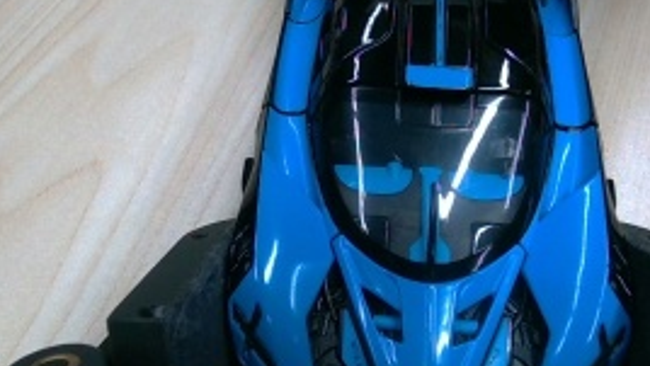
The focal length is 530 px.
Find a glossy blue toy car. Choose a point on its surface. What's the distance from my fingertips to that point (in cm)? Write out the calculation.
Where the fingertips would meet: at (418, 253), depth ≈ 11.4 cm
Glossy blue toy car: at (428, 326), depth ≈ 7.3 cm
Forward = object depth - fingertip depth = 7.3 - 11.4 = -4.1 cm
Right of the fingertips ≈ -0.2 cm
Down from the fingertips ≈ 0.7 cm
Total distance = sqrt(forward^2 + right^2 + down^2) = sqrt((-4.1)^2 + (-0.2)^2 + 0.7^2) = 4.2 cm
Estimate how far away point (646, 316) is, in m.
0.078
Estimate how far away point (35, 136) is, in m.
0.124
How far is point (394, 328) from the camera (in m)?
0.073
